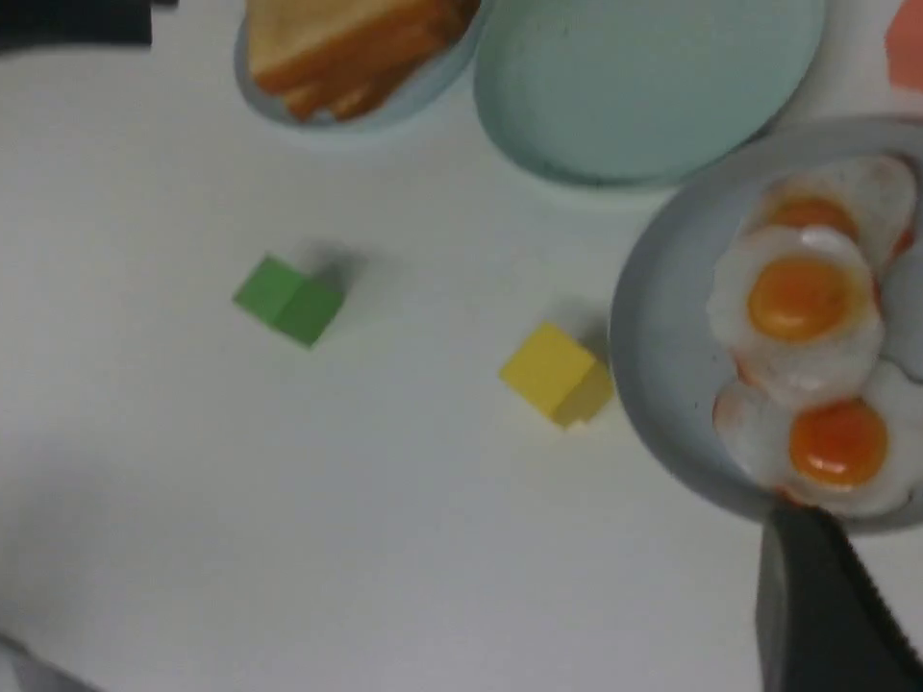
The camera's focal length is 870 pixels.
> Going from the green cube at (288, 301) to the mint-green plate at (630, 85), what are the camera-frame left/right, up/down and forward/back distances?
177 millimeters to the right, 113 millimeters up and 4 millimeters forward
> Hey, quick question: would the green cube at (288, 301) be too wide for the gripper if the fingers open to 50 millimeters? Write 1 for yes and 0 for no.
0
